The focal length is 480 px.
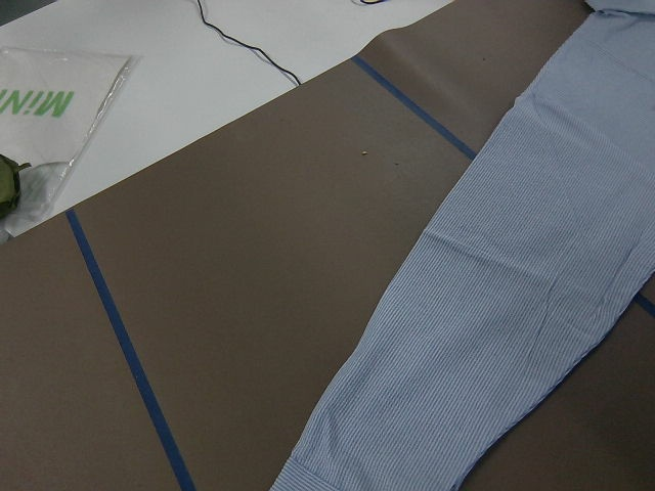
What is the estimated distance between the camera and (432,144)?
532mm

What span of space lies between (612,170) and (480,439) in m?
0.309

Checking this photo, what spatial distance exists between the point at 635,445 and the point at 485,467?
0.113m

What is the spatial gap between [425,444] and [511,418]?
7.1 cm

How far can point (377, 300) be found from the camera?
1.450 feet

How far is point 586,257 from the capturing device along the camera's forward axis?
43.9 centimetres

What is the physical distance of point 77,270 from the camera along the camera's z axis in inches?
19.58

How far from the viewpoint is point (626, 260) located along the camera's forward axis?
1.419ft

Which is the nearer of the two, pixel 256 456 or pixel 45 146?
pixel 256 456

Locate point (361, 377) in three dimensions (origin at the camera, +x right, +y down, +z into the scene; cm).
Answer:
(2.8, 10.9, 39.9)

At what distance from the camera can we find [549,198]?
0.476 m

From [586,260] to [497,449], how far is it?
193mm

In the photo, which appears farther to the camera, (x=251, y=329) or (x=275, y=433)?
(x=251, y=329)

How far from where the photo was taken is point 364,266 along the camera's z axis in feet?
1.514

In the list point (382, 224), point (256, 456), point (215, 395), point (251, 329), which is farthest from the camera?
point (382, 224)

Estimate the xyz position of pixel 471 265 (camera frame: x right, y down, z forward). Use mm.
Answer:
(134, 16, 447)

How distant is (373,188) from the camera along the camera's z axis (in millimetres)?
509

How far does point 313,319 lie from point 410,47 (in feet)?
1.293

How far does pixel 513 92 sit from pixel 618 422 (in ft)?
1.221

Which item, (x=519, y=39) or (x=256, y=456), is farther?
(x=519, y=39)

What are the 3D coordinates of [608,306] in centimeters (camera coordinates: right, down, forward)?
(24.3, 5.0, 41.3)

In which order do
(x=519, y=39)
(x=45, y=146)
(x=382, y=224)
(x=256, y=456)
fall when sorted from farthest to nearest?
(x=45, y=146) → (x=519, y=39) → (x=382, y=224) → (x=256, y=456)

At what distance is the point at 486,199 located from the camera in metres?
0.484
